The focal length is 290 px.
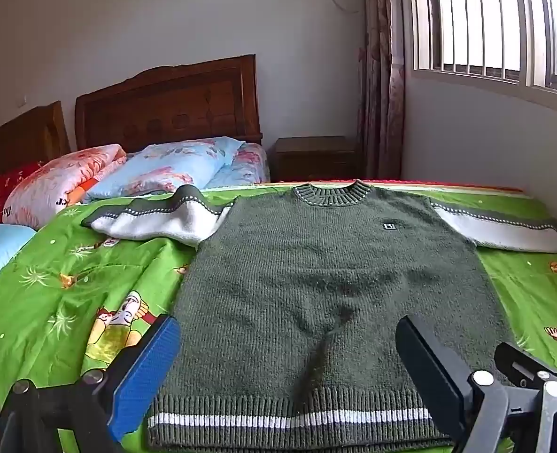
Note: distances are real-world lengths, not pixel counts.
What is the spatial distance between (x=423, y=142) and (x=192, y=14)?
1657 millimetres

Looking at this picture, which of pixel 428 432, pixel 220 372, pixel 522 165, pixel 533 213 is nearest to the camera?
pixel 428 432

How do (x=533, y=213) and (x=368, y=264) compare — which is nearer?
(x=368, y=264)

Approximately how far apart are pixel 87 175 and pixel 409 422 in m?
1.41

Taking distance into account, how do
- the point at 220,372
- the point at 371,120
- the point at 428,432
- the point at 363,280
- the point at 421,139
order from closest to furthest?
the point at 428,432 < the point at 220,372 < the point at 363,280 < the point at 421,139 < the point at 371,120

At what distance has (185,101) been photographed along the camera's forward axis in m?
1.70

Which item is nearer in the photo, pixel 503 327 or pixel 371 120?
pixel 503 327

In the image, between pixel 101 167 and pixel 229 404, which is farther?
pixel 101 167

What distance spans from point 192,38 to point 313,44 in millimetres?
800

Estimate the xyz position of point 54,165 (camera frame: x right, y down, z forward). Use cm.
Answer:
(-112.2, -30.8, 109.9)

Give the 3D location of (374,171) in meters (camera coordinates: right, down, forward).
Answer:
(0.536, -0.311, 1.540)

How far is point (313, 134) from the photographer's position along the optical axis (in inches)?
72.50

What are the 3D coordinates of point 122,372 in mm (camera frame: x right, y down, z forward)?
(-48, 44, 70)

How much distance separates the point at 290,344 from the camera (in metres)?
0.23

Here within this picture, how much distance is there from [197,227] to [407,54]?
138.1cm

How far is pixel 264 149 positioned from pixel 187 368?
1.80 m

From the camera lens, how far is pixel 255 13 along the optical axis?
148.3 cm

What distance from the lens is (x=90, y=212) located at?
551 mm

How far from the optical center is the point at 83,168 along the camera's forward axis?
1.09 meters

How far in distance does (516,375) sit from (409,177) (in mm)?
1457

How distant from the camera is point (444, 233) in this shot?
366 mm

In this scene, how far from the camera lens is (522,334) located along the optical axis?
205 mm

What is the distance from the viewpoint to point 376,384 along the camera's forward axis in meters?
0.19
